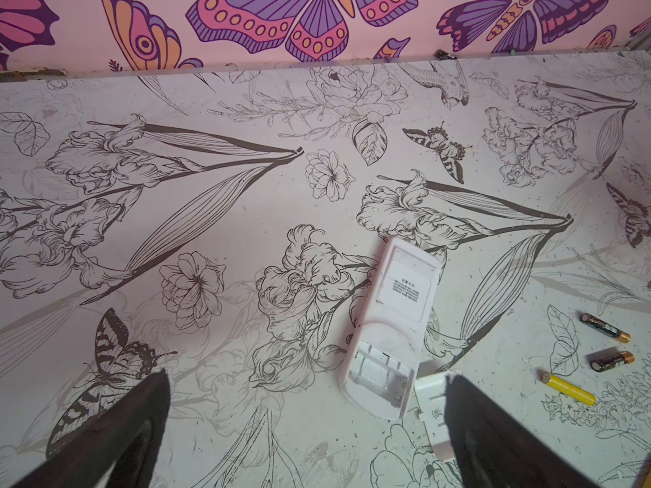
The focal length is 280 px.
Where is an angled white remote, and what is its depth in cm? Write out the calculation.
Pixel: (391, 329)
Edges: (365, 410), (420, 248)
Size in pixels = √((420 - 365)² + (410 - 248)²) = 171 px
Real size ≈ 14.5 cm
Distance = focal length × real size / size in pixels = 280 × 14.5 / 171 = 23.7 cm
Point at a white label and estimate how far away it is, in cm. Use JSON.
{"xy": [405, 290], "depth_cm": 25.9}
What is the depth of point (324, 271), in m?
0.271
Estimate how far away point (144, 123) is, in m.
0.309
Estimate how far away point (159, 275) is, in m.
0.246
